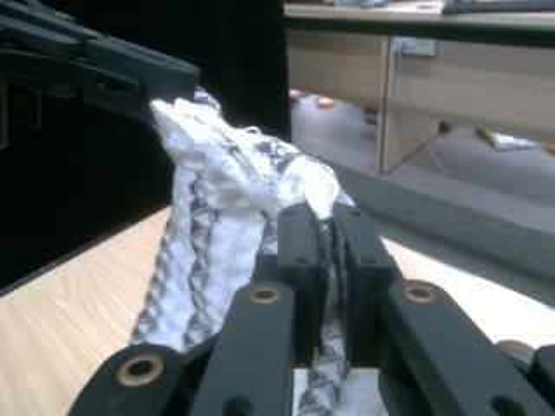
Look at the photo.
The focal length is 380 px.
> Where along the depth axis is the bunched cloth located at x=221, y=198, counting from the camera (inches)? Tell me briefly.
4.4 inches from the camera.
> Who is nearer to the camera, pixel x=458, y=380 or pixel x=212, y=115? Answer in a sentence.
The closer one is pixel x=458, y=380.
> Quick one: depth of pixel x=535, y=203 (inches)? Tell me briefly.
About 60.4 inches.
